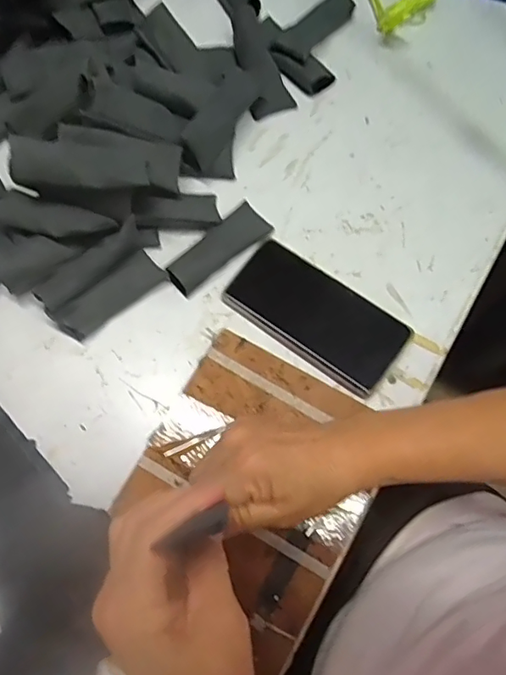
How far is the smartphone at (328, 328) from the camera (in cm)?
46.5
